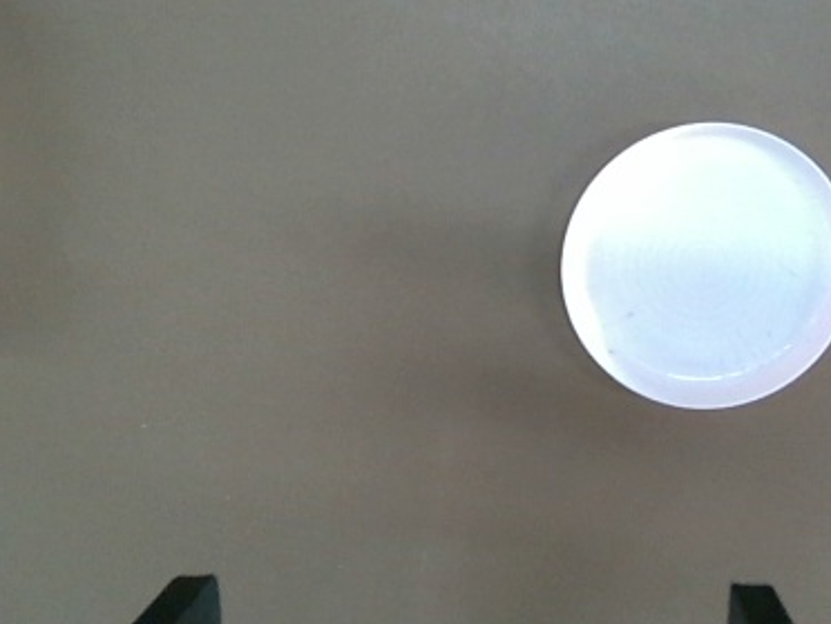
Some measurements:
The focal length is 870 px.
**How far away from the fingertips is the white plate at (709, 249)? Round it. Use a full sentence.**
From the fingertips, the distance to the white plate at (709, 249) comes to 43cm.

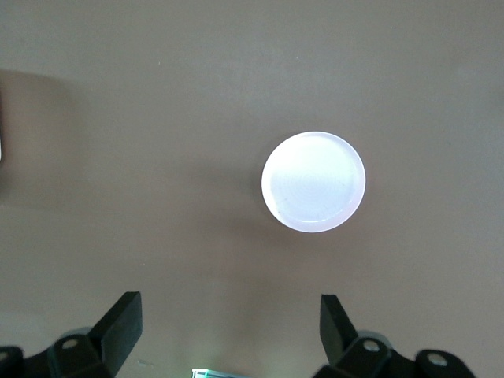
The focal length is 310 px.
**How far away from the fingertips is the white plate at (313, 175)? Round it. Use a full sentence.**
From the fingertips, the distance to the white plate at (313, 175) comes to 42cm.

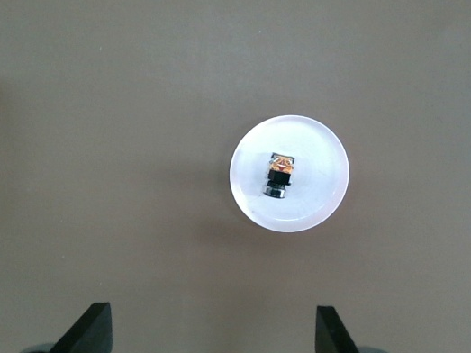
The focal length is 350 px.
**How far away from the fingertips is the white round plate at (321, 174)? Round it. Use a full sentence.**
From the fingertips, the distance to the white round plate at (321, 174) comes to 43cm.

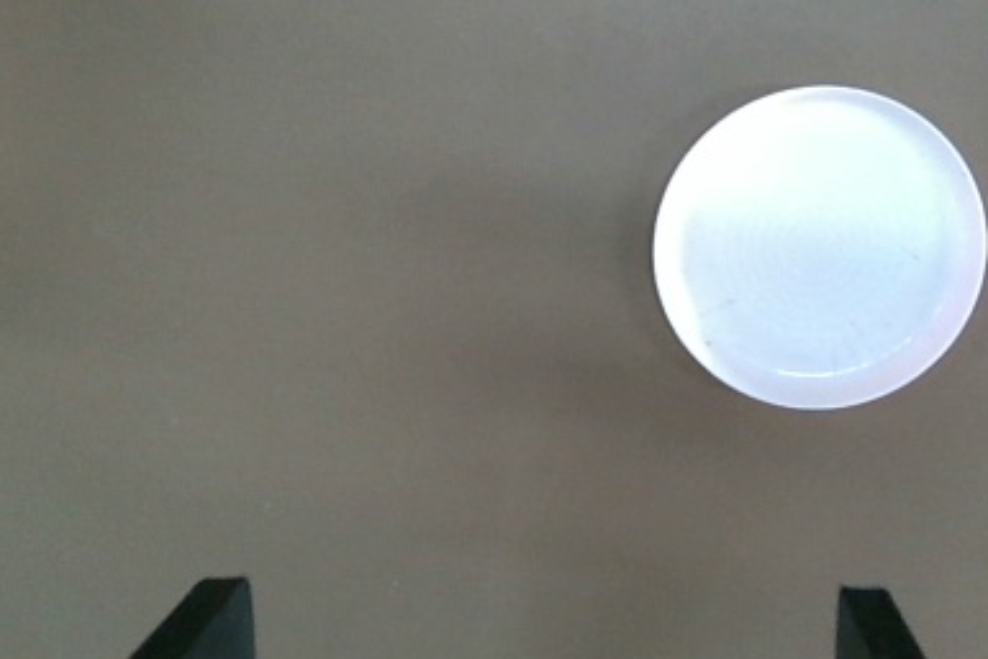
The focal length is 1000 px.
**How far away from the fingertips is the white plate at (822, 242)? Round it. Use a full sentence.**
From the fingertips, the distance to the white plate at (822, 242) comes to 43cm.

